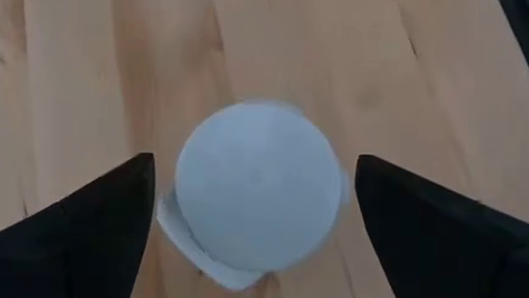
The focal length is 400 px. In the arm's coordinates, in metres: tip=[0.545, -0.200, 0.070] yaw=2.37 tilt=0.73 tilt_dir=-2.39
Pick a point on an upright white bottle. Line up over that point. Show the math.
Upright white bottle: at (259, 188)
Spot straight below the gripper: (263, 176)
Gap right in the picture ≈ -0.004 m
Gap up in the picture ≈ -0.007 m
Picture right, in the arm's axes = (cos(yaw), sin(yaw)) = (cos(2.37), sin(2.37)) = (-0.717, 0.697)
Picture up, in the arm's axes = (-sin(yaw), cos(yaw)) = (-0.697, -0.717)
Move = gap right × picture right + gap up × picture up = -0.004 × (-0.717, 0.697) + (-0.007) × (-0.697, -0.717) = (0.008, 0.002) m
Target = tip + move = (0.545, -0.200) + (0.008, 0.002) = (0.553, -0.198) m
Distance to move = √(0.008² + 0.002²) = 0.008 m
Lined up before moving (within 0.02 m)? 0.008 < 0.02, so yes
